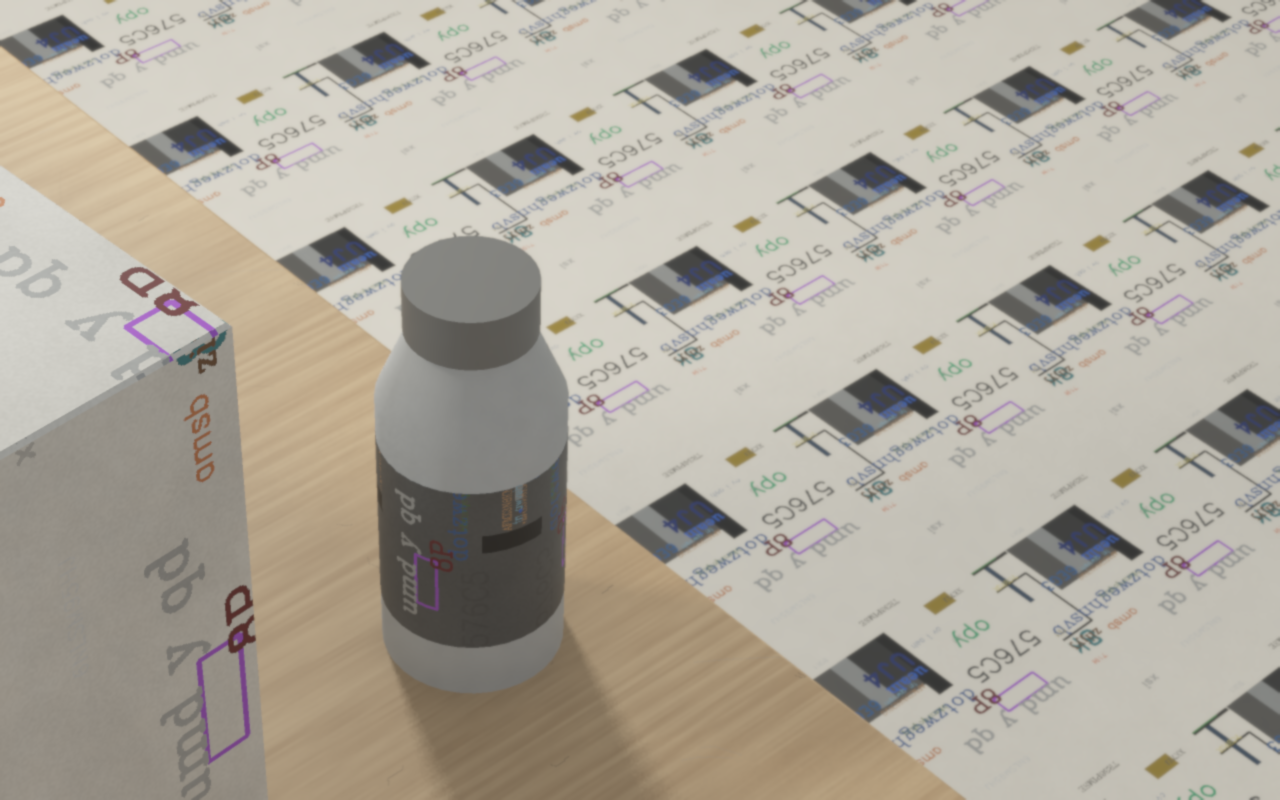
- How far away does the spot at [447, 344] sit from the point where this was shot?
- 23.9 in.
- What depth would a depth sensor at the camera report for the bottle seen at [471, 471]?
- 24.4 in.
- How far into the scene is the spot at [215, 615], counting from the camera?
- 19.6 in.
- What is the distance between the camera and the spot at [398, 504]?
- 25.0 in.
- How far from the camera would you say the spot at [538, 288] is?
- 24.1 in.
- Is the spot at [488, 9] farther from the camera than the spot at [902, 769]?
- Yes.
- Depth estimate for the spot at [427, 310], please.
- 23.8 in.
